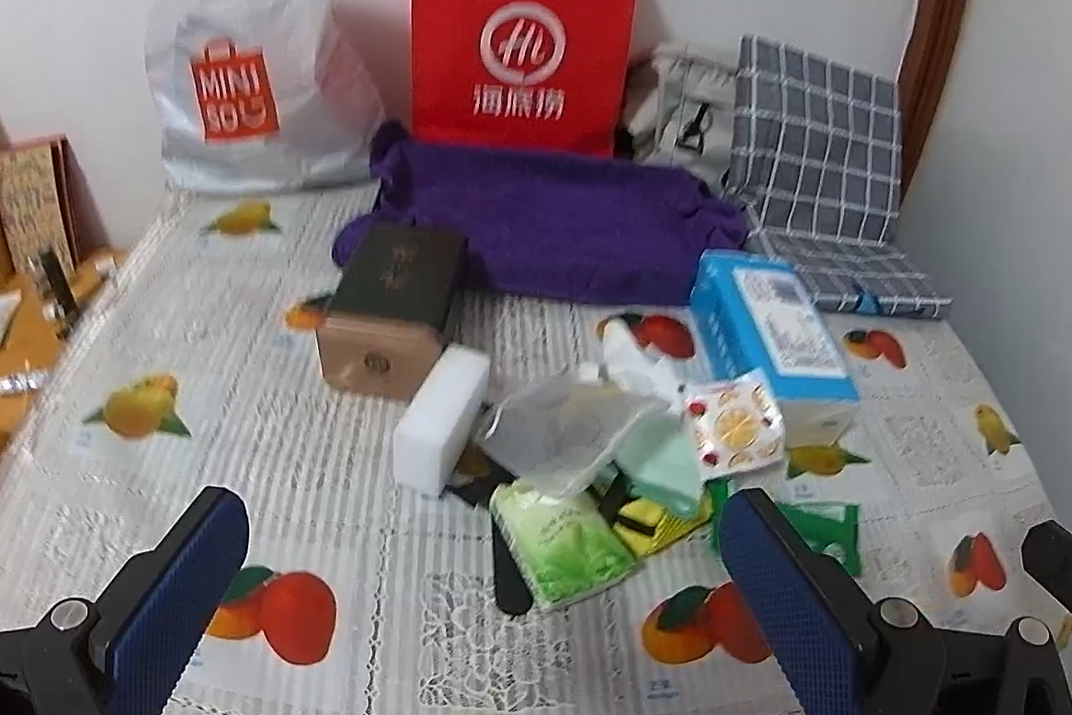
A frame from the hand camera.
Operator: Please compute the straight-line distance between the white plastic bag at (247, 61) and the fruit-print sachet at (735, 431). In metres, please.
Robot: 0.490
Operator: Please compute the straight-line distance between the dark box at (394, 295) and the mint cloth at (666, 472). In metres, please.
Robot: 0.199
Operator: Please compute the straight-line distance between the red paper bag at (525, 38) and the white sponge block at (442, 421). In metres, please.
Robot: 0.410
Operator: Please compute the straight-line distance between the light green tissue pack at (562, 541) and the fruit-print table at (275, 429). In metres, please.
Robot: 0.197
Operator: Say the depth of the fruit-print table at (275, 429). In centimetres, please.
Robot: 34.9
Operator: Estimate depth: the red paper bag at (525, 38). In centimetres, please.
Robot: 51.7
